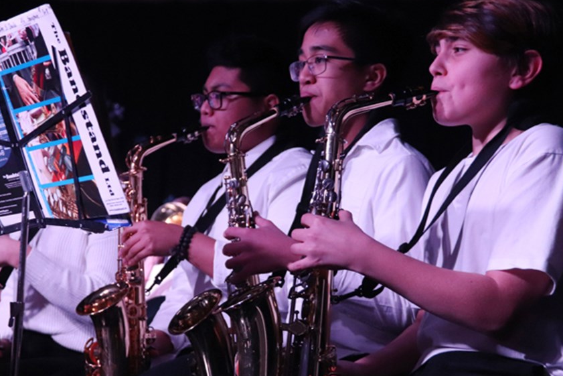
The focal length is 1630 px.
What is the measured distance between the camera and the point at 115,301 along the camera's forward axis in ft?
20.5

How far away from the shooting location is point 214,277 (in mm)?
5896

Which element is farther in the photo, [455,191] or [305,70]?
[305,70]

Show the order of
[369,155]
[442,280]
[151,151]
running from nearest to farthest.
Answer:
1. [442,280]
2. [369,155]
3. [151,151]

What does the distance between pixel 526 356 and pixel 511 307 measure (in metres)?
0.16

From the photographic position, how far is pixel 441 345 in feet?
14.1

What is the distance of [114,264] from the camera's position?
7.05m

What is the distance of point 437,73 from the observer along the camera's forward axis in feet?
15.6

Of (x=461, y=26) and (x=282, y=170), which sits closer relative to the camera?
(x=461, y=26)

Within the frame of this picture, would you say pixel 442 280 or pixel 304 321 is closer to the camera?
pixel 442 280

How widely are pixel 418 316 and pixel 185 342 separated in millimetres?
1957

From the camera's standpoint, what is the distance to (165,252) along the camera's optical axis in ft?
20.5

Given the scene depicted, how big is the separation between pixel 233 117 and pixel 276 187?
0.69m

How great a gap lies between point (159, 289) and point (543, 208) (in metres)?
4.95

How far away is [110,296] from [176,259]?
31 cm

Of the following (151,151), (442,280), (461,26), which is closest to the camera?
(442,280)

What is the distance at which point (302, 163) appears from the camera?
650 cm

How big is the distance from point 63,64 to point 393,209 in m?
1.23

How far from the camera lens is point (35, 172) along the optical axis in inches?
206

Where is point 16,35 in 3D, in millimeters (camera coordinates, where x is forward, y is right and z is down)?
(4928, -804, -461)

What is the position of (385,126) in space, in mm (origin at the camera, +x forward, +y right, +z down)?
(5831, 372, -221)

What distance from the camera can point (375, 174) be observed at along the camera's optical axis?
5.53m

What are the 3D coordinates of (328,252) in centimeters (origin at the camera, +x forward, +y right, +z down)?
(405, 12, 16)
